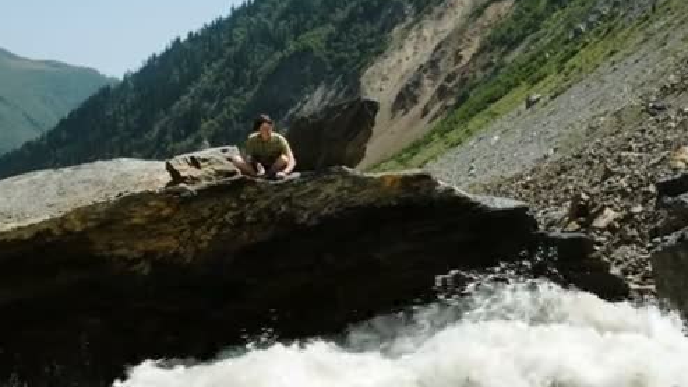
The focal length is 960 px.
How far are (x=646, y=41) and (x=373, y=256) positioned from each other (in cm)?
4512

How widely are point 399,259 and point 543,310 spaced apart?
327 centimetres

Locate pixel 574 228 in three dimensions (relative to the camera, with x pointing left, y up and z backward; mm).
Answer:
(-5351, -812, -22401)

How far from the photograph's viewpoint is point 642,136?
1224 inches

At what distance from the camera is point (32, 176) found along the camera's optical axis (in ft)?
73.7

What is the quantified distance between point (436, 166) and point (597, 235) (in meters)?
38.6

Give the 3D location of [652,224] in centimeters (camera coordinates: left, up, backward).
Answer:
(-677, -68, -2123)

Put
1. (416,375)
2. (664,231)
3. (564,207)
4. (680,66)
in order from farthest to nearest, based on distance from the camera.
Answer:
1. (680,66)
2. (564,207)
3. (664,231)
4. (416,375)

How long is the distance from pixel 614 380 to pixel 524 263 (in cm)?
628

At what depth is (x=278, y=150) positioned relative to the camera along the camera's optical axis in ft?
60.4

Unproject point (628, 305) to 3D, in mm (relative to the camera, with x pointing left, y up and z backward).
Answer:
(-4974, -1953, -16861)

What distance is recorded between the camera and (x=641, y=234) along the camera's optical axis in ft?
70.1

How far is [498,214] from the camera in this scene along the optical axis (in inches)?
737

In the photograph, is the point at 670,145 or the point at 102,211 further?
the point at 670,145

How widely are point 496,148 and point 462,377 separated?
41.0 meters

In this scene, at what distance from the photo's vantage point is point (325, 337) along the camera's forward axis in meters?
18.1

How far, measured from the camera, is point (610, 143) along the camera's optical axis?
108ft

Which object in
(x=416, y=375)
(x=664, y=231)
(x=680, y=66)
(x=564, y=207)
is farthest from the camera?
(x=680, y=66)

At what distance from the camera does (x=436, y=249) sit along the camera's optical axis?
18733 mm

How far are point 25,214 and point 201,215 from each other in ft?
13.5

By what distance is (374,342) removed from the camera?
17.2 metres

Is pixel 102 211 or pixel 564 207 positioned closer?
pixel 102 211

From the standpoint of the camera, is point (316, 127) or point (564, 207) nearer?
point (316, 127)
